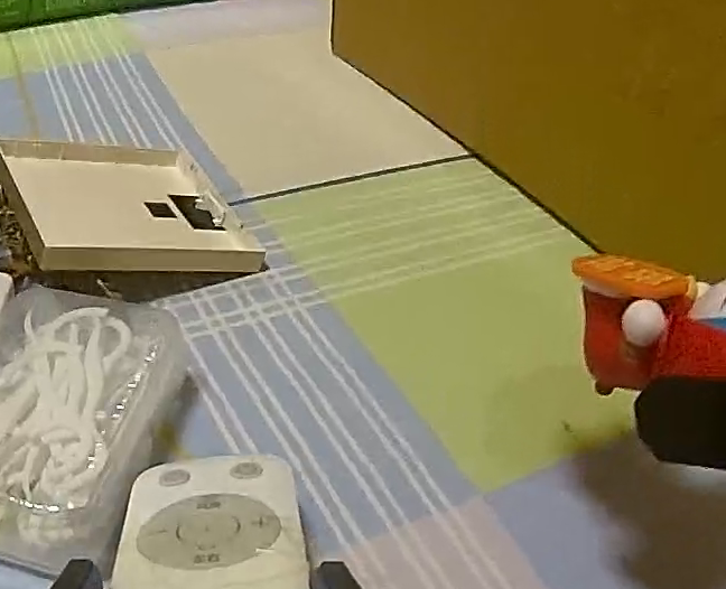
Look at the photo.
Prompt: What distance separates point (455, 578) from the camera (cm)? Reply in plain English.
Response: The camera sees point (455, 578) at a depth of 21.7 cm.

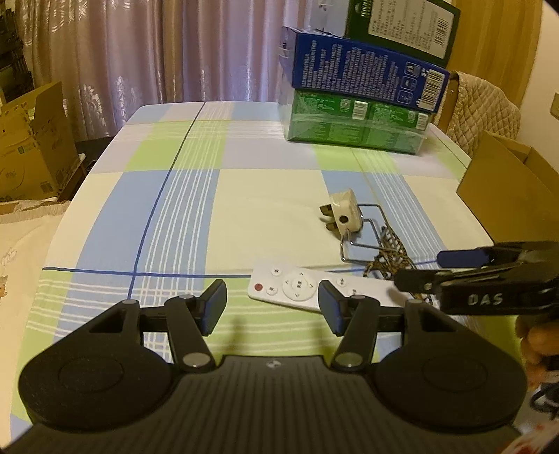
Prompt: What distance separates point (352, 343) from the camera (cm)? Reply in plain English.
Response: The camera sees point (352, 343) at a depth of 6.9 cm.

